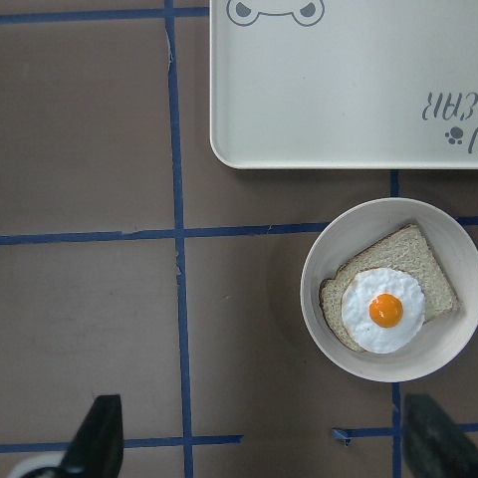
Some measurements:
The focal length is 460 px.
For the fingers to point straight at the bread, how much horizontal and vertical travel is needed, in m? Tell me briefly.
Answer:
Shift 0.180 m right and 0.008 m up.
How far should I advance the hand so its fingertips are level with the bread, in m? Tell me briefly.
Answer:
0.340 m or so.
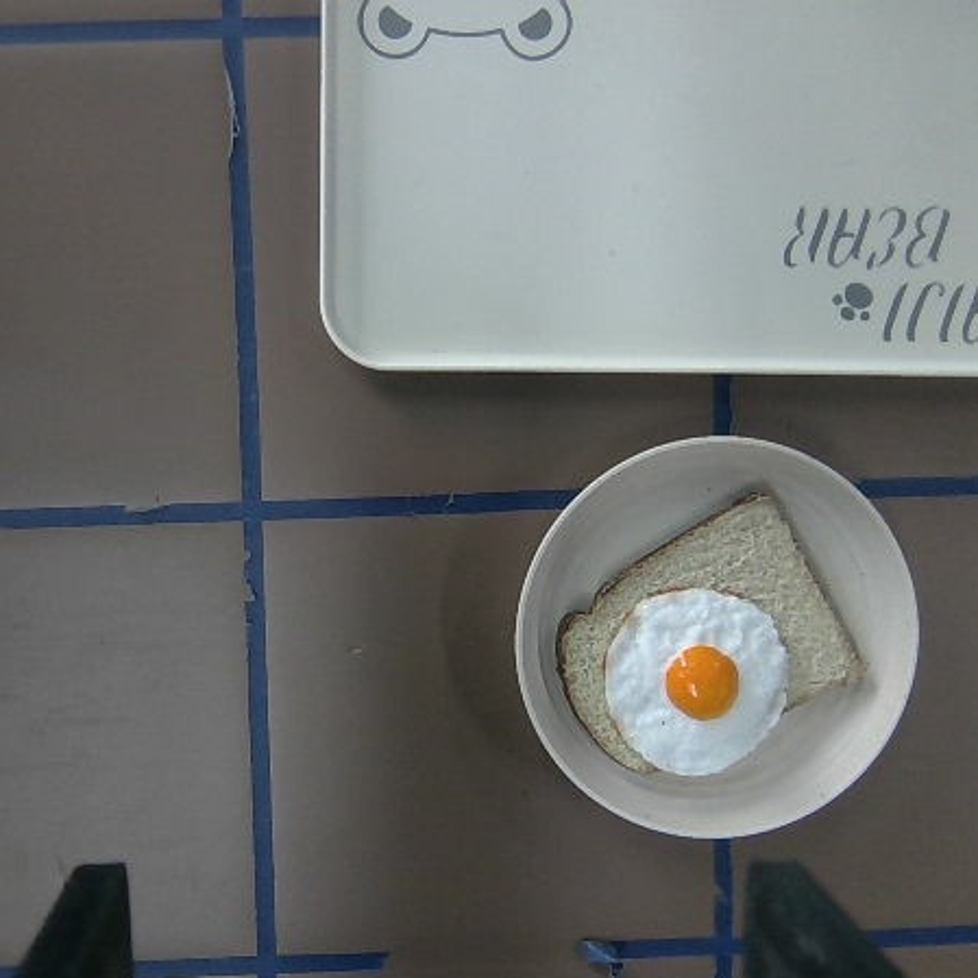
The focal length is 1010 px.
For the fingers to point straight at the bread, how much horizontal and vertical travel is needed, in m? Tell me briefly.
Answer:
Shift 0.178 m right and 0.006 m up.
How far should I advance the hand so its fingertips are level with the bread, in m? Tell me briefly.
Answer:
0.341 m or so.
